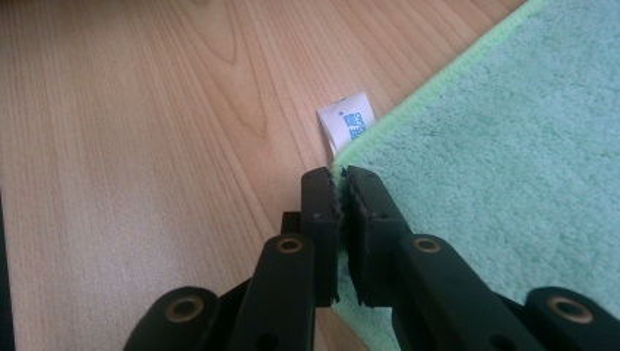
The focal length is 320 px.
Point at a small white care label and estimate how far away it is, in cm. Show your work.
Location: (347, 117)
Edge pixels: (325, 132), (373, 113)
Size in the image = sqrt((373 - 325)**2 + (132 - 113)**2) = 52 px
Real size ~ 2.0 cm
Depth = focal length * real size / size in the image = 320 * 2.0 / 52 = 12.3 cm
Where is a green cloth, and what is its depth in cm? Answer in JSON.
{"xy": [492, 154], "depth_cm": 10.0}
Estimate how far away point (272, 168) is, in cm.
12.1
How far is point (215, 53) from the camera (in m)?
0.142
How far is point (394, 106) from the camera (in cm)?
12.0
